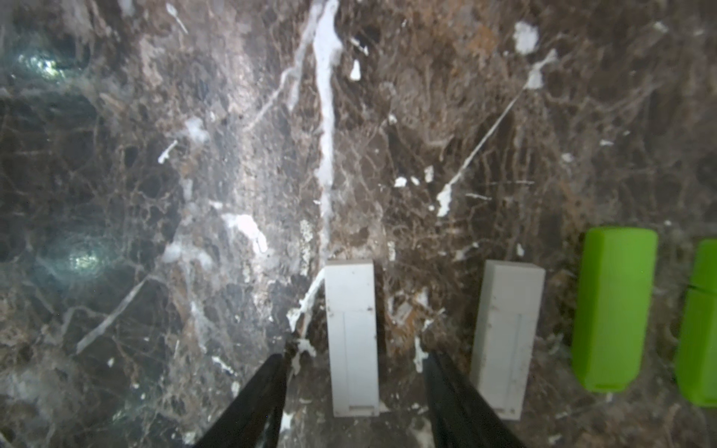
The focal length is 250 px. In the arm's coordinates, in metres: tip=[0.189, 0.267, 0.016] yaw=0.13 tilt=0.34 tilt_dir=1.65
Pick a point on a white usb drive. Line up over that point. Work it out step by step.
White usb drive: pixel (351, 333)
Spot straight below the gripper: (359, 364)
Offset right in the picture: about -0.003 m
Offset up in the picture: about 0.013 m
Picture right, in the arm's axes = (cos(yaw), sin(yaw)) = (cos(0.13), sin(0.13)) = (0.992, 0.130)
Picture up, in the arm's axes = (-sin(yaw), cos(yaw)) = (-0.130, 0.992)
Move = offset right * picture right + offset up * picture up = -0.003 * (0.992, 0.130) + 0.013 * (-0.130, 0.992) = (-0.005, 0.013) m
Target = tip + move = (0.189, 0.267) + (-0.005, 0.013) = (0.184, 0.280) m
Length of the move = sqrt((-0.005)^2 + 0.013^2) = 0.014 m
Already lined up (within 0.02 m)? 0.014 < 0.02, so yes
